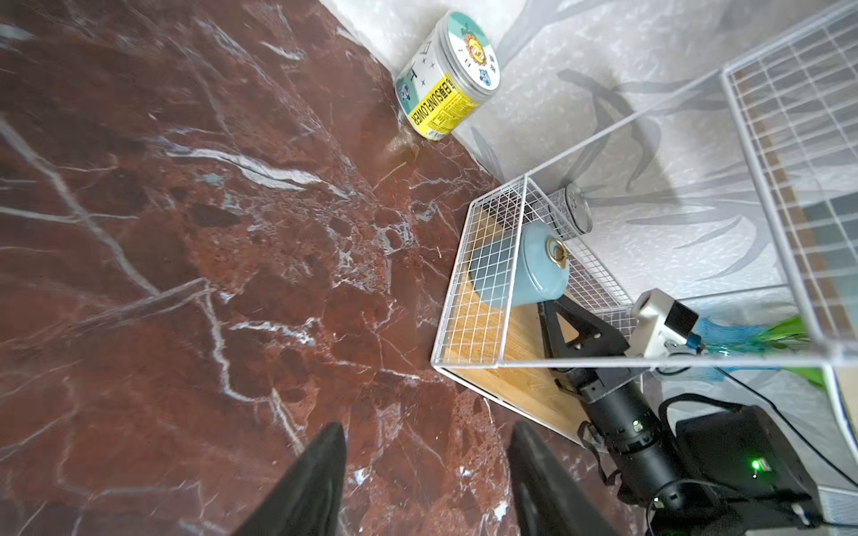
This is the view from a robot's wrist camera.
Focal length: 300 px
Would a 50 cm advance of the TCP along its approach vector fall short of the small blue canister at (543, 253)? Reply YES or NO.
NO.

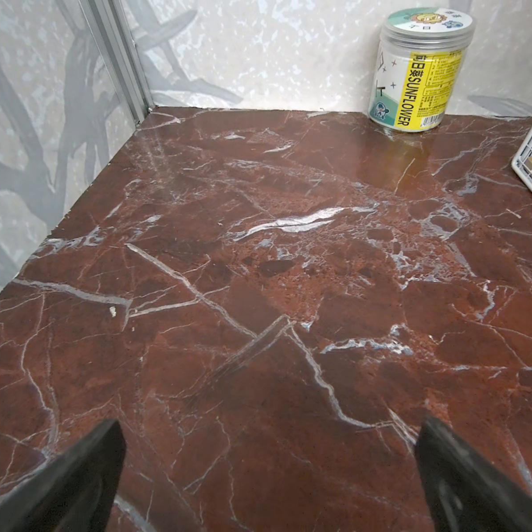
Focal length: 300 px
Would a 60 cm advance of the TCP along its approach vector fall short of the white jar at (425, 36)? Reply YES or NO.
NO.

